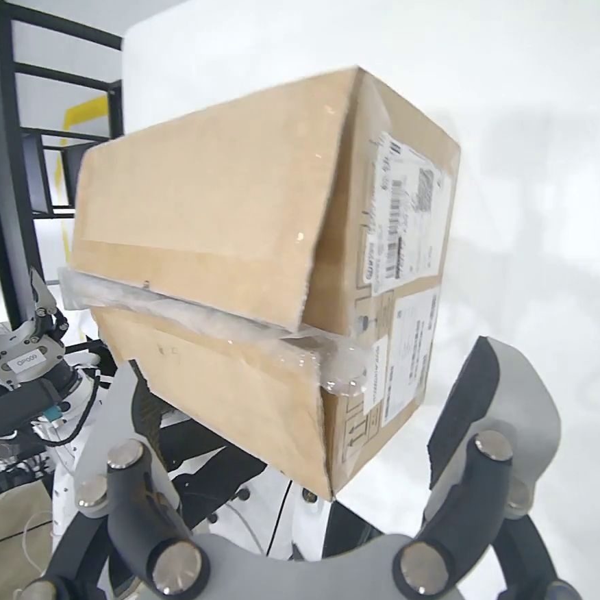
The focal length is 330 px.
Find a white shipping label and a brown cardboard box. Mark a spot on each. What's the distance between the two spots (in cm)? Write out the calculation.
White shipping label: pixel (413, 329), depth ≈ 25.7 cm
Brown cardboard box: pixel (291, 206), depth ≈ 16.2 cm
Gap in the image plane ≈ 10.7 cm
Depth gap = 25.7 − 16.2 = 9.5 cm
Total distance = √(gap in the image plane² + depth gap²) = √(10.7² + 9.5²) = 14.3 cm
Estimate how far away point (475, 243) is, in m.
0.267
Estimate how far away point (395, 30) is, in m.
0.255
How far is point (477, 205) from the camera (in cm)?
25.8
